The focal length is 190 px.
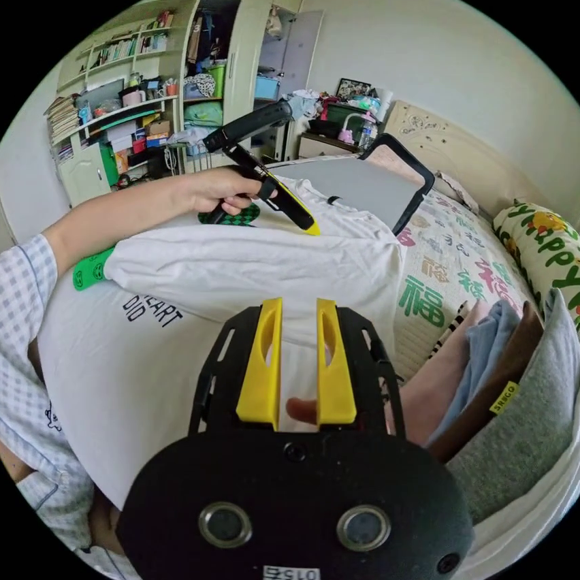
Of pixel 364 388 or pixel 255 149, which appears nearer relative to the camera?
pixel 364 388

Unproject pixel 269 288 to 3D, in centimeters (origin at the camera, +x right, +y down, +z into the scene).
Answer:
(-2.6, -0.2, 23.9)

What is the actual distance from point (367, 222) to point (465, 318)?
277 millimetres

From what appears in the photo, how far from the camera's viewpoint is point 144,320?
189 millimetres

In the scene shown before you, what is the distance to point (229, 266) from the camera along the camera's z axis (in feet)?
0.83

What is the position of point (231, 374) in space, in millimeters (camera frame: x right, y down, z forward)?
(-24, 33, 71)

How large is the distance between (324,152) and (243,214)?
4.866 ft

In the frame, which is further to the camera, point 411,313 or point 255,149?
point 255,149

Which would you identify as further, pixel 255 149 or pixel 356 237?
pixel 255 149

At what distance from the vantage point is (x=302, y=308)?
0.23 m

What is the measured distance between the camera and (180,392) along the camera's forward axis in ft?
0.49

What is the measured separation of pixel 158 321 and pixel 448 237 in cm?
77.7

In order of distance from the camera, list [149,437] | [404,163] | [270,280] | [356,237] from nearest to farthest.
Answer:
1. [149,437]
2. [270,280]
3. [356,237]
4. [404,163]

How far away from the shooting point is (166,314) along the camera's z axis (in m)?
0.20

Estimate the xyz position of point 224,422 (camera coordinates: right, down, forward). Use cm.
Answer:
(-2.3, 4.4, 5.4)

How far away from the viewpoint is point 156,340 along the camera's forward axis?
17.8 centimetres

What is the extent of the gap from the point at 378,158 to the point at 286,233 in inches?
47.14

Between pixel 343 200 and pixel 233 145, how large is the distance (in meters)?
0.34

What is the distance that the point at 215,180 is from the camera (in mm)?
242

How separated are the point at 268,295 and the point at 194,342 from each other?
0.331 ft

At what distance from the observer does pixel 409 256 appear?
1.197ft

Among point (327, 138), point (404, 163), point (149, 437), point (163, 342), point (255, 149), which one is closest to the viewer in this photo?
point (149, 437)

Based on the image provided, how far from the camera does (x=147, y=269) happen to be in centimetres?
22.7
